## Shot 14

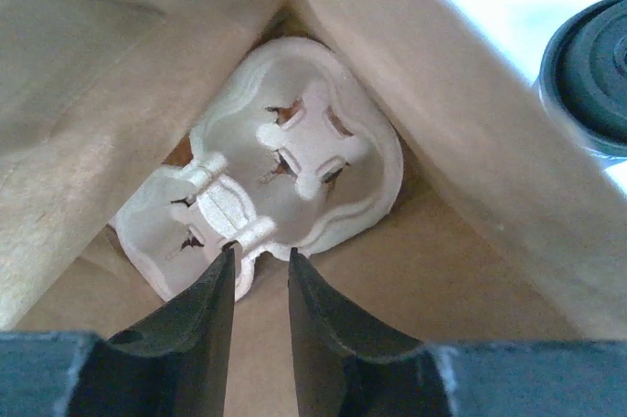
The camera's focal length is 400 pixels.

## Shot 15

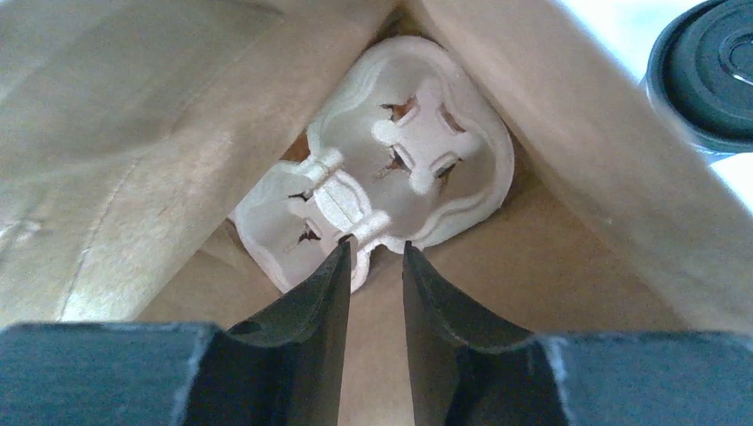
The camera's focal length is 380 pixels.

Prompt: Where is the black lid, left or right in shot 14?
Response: Right.

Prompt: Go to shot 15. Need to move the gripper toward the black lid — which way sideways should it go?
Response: Right.

